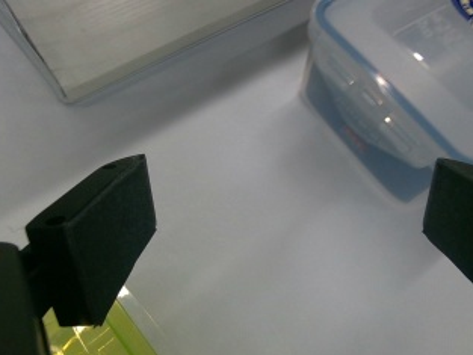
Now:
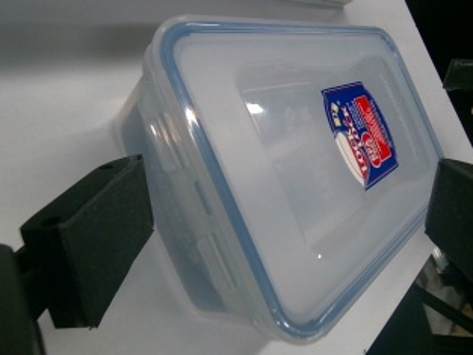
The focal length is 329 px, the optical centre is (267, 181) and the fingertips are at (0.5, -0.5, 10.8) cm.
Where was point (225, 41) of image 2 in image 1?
out of view
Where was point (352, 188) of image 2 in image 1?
out of view
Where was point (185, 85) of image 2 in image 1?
[339, 34]
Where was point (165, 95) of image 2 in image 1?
[329, 44]
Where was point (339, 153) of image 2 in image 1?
out of view
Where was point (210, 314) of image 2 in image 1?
[411, 201]
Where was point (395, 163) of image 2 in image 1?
out of view
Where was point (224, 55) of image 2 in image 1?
[359, 4]
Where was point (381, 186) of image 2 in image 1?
out of view
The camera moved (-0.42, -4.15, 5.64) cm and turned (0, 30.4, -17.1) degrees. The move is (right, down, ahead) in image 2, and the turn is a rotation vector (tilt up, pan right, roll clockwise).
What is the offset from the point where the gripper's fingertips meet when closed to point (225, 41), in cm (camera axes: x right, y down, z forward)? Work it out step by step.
Match in image 1: out of view, so can't triangulate
Depth ≈ 12.3 cm
Right of the camera = (x - centre x) * depth / focal length = (225 - 267) * 12.3 / 329 = -1.6 cm
Down from the camera = (y - centre y) * depth / focal length = (41 - 181) * 12.3 / 329 = -5.2 cm
Offset = (right, down, depth) - fingertips = (-1.6, -5.2, 12.3) - (0.5, -0.5, 10.8) = (-2.1, -4.7, 1.5) cm
Between the fingers? no
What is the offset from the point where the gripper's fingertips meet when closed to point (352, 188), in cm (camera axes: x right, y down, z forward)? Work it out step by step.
Match in image 1: out of view, so can't triangulate
Depth ≈ 14.7 cm
Right of the camera = (x - centre x) * depth / focal length = (352 - 267) * 14.7 / 329 = 3.8 cm
Down from the camera = (y - centre y) * depth / focal length = (188 - 181) * 14.7 / 329 = 0.3 cm
Offset = (right, down, depth) - fingertips = (3.8, 0.3, 14.7) - (0.5, -0.5, 10.8) = (3.3, 0.8, 3.9) cm
Between the fingers? no
